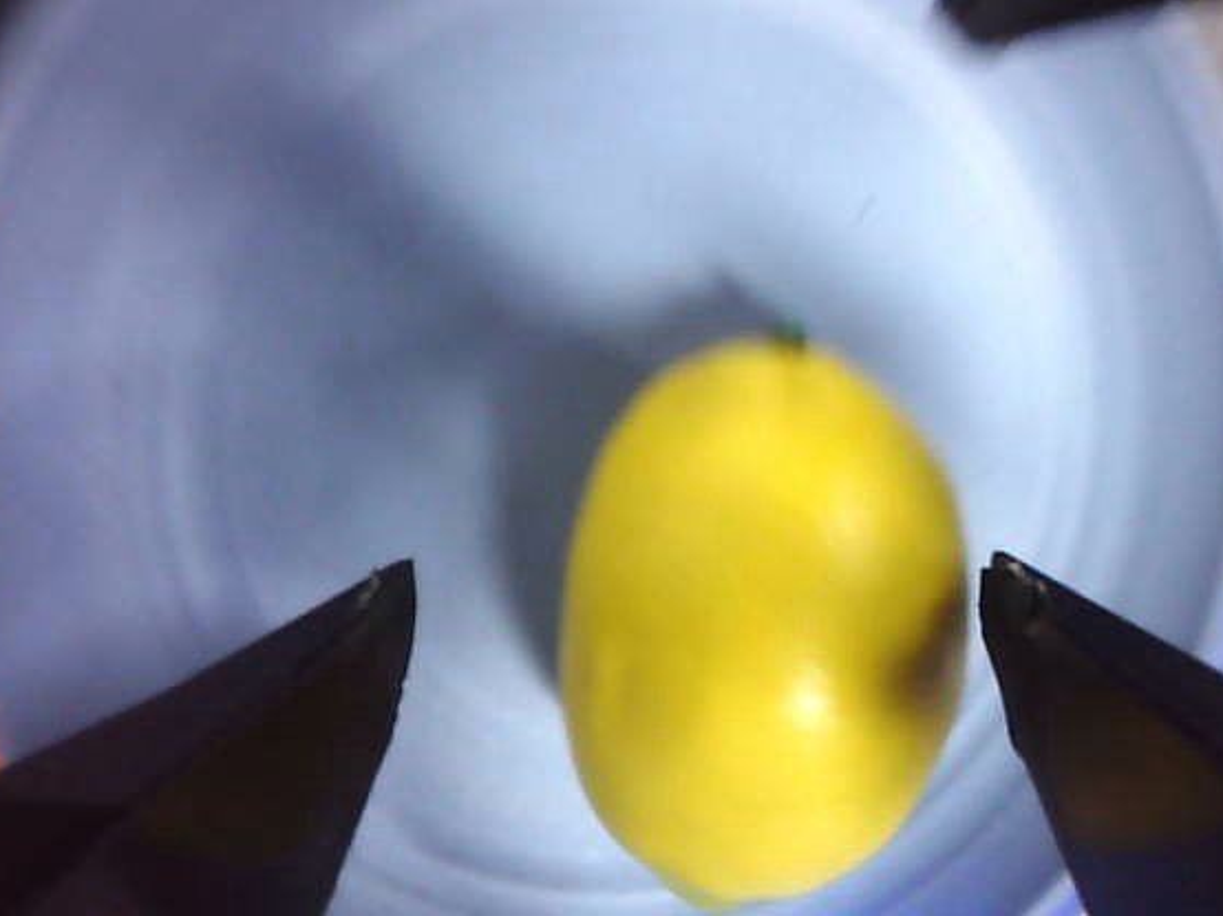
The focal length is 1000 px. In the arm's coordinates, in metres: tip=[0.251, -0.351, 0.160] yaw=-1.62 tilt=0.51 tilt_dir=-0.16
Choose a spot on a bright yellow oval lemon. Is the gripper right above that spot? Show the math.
Bright yellow oval lemon: pixel (762, 616)
Spot straight below the gripper: (697, 585)
Gap right in the picture ~ 0.009 m
Gap up in the picture ~ -0.005 m
Picture right, in the arm's axes = (cos(yaw), sin(yaw)) = (cos(-1.62), sin(-1.62)) = (-0.049, -0.999)
Picture up, in the arm's axes = (-sin(yaw), cos(yaw)) = (0.999, -0.049)
Move = gap right * picture right + gap up * picture up = 0.009 * (-0.049, -0.999) + (-0.005) * (0.999, -0.049) = (-0.005, -0.009) m
New position = tip + move = (0.251, -0.351) + (-0.005, -0.009) = (0.246, -0.360) m
Distance to move = sqrt((-0.005)**2 + (-0.009)**2) = 0.010 m
Lined up (within 0.02 m)? 0.010 < 0.02, so yes
